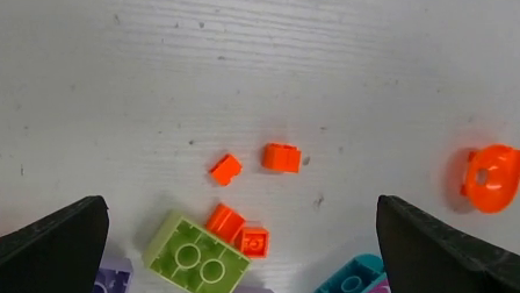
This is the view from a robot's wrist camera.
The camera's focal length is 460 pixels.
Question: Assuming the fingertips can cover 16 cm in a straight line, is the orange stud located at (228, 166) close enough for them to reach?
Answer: yes

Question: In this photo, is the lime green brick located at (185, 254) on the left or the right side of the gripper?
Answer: left

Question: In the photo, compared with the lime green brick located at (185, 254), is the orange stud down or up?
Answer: up

